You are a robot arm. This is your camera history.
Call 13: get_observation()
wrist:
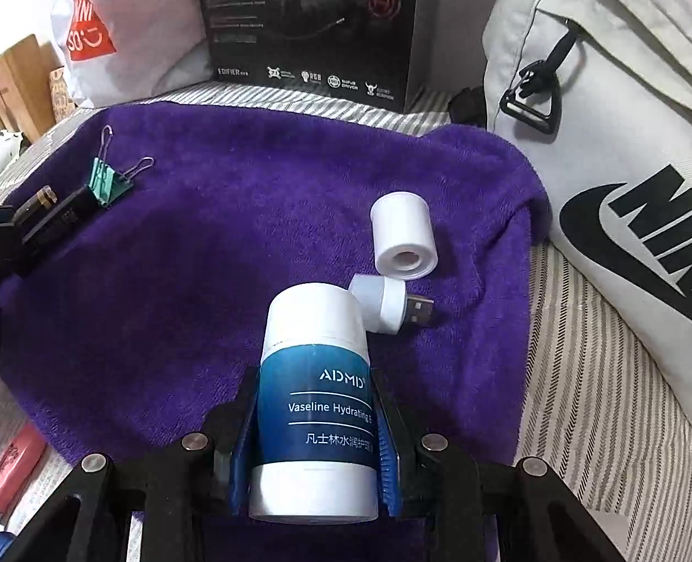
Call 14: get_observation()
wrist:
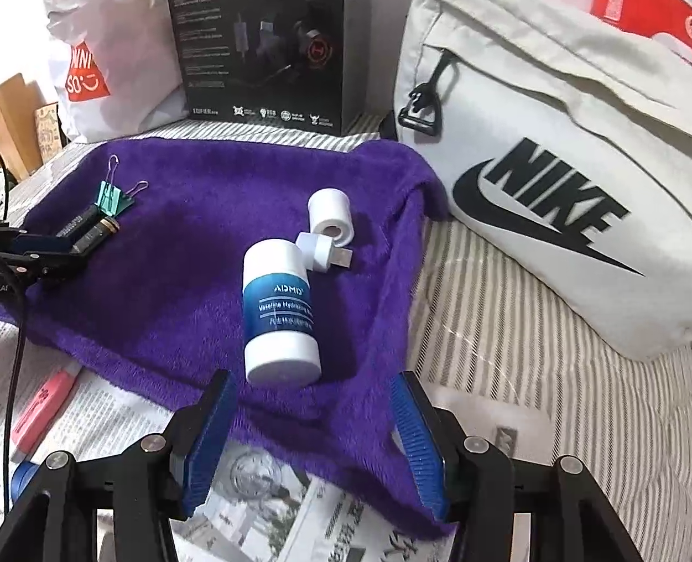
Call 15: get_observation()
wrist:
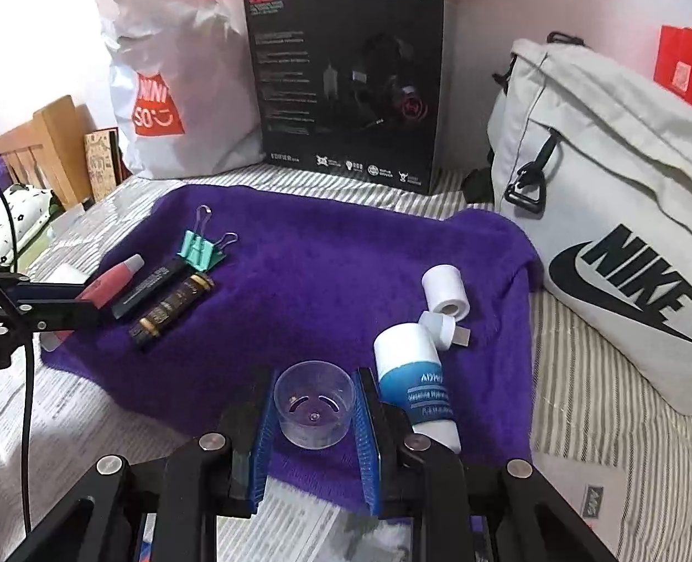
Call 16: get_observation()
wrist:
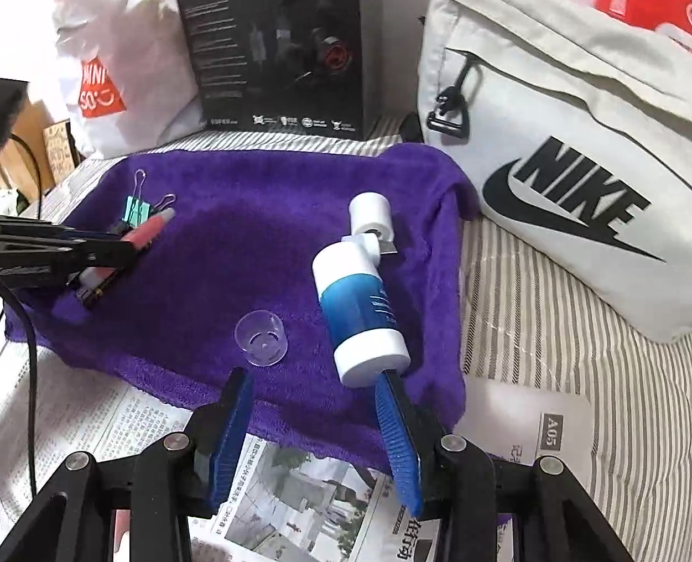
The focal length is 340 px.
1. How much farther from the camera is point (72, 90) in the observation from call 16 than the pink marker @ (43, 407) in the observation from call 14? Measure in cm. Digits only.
16.1
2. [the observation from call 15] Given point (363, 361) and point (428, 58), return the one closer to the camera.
point (363, 361)
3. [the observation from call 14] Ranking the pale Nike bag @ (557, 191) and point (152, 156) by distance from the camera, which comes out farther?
point (152, 156)
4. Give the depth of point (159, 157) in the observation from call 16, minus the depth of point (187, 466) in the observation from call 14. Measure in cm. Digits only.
23.0
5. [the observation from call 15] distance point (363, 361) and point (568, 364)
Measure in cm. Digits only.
15.8
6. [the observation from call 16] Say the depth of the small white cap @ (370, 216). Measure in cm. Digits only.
22.2
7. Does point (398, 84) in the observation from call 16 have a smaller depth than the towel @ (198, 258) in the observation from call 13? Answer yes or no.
No.
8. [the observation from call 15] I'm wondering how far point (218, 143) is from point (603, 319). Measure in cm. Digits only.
44.1
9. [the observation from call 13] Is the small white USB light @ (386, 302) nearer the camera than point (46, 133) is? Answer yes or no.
Yes.
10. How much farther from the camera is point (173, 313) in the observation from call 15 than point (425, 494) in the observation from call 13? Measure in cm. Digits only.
16.8
